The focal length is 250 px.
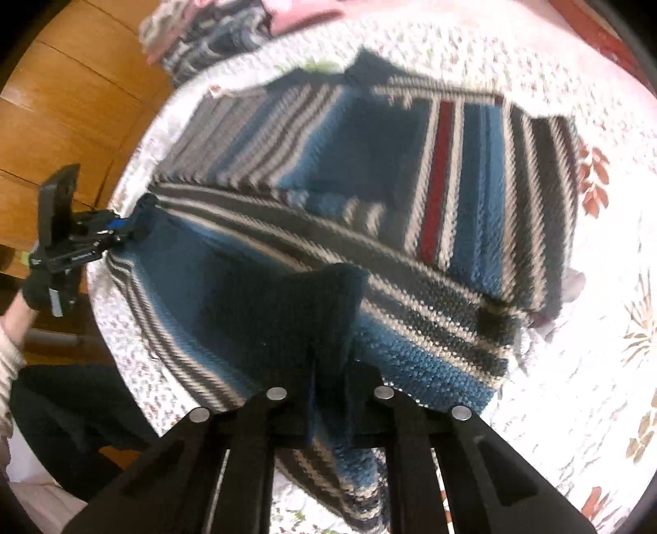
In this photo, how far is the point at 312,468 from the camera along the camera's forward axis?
0.134 metres

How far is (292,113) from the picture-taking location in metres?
0.236

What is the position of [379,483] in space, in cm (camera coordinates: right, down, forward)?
(3.3, 12.9, 11.8)

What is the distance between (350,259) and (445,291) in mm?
65

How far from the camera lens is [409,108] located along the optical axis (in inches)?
7.05

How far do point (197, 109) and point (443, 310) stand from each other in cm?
51.1

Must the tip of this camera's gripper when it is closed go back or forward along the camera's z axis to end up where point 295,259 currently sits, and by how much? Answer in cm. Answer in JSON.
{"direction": "forward", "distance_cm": 5.5}

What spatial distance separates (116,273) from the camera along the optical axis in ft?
1.033

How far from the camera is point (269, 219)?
0.203 meters

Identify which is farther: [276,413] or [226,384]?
[226,384]

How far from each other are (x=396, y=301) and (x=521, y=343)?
94mm

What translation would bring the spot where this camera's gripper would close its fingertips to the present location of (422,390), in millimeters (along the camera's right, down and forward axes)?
(54, 29, 1)

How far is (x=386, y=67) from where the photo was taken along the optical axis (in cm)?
20.7

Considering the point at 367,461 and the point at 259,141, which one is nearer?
the point at 367,461

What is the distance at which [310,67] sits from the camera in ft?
0.858

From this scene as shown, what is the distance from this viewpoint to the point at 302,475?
140mm

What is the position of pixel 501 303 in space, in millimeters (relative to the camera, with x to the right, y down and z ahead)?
(104, 15, 124)

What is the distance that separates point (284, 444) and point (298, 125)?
0.853 feet

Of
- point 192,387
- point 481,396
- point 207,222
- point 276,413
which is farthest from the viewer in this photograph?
point 207,222

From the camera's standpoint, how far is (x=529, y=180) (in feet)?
0.406

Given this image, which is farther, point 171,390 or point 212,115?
point 212,115

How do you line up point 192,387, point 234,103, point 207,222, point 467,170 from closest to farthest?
point 467,170 < point 192,387 < point 207,222 < point 234,103

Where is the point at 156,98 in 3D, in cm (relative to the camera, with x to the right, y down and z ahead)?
(-111.9, -117.8, 102.4)

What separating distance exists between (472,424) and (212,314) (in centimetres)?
19.3

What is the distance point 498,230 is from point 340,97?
20.3cm

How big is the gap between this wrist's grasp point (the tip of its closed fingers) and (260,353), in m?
0.057

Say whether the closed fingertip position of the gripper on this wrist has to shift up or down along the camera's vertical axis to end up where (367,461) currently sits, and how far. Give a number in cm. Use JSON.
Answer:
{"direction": "down", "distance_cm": 7.5}
